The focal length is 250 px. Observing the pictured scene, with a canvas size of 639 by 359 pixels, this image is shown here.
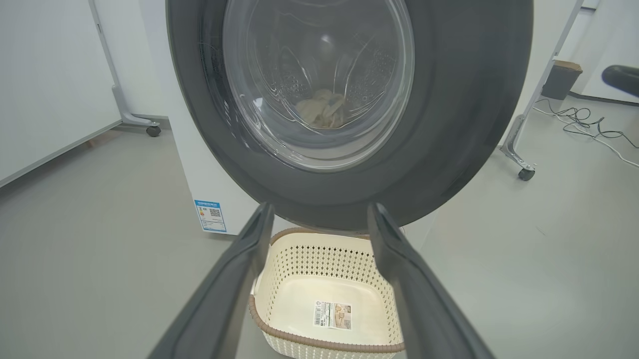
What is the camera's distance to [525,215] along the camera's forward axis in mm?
824

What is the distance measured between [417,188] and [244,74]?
34.4 centimetres

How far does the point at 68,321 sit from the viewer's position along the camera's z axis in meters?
0.469

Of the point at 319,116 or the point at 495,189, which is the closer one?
the point at 319,116

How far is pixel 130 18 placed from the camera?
979 mm

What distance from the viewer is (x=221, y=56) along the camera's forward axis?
397 mm

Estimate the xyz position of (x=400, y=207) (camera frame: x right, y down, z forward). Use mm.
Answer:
(105, 43, 315)

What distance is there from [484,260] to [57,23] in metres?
1.664

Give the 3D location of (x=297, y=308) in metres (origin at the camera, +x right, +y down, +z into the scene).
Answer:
(-0.047, 0.287, 0.516)

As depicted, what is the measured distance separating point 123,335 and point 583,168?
6.114 ft

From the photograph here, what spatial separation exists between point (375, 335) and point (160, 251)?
1.853 ft

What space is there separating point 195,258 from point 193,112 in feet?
1.295

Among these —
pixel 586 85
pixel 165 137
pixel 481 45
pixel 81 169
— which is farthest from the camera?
pixel 586 85

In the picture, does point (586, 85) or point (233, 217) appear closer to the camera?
point (233, 217)

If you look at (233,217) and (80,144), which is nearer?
(233,217)

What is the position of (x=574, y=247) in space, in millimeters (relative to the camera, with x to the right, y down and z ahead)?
(781, 220, 706)

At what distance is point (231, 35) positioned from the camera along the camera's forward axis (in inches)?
15.21

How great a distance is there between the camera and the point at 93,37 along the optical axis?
38.97 inches

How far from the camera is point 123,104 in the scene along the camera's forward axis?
1201 mm

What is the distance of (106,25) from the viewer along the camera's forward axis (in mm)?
1003

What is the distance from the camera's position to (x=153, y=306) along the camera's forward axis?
20.05 inches

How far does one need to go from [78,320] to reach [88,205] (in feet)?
1.434

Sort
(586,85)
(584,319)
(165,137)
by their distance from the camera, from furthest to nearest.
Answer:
(586,85), (165,137), (584,319)
